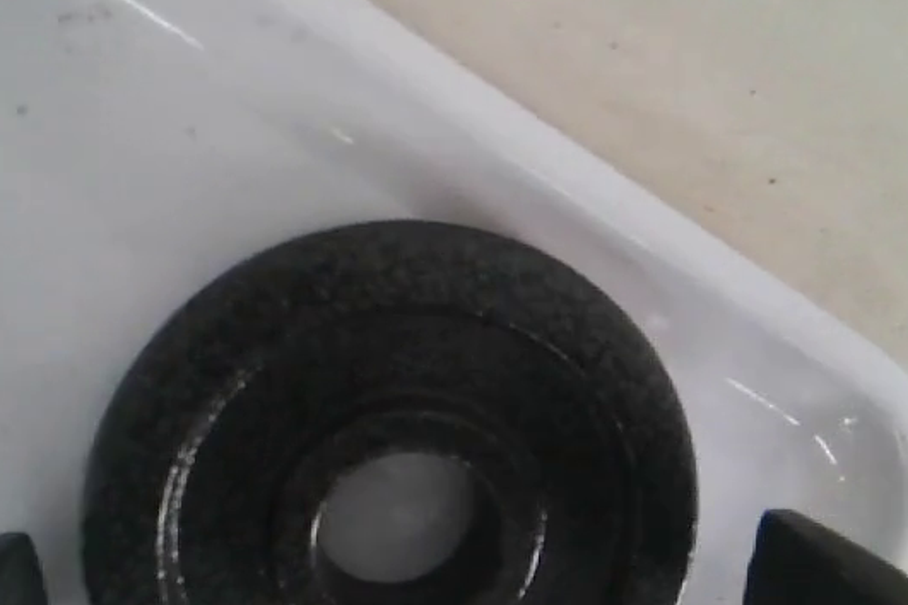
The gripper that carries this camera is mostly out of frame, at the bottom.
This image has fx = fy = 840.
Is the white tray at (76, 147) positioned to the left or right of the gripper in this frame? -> Left, as far as I can tell.
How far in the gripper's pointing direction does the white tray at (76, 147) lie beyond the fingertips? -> Still 2.1 centimetres.
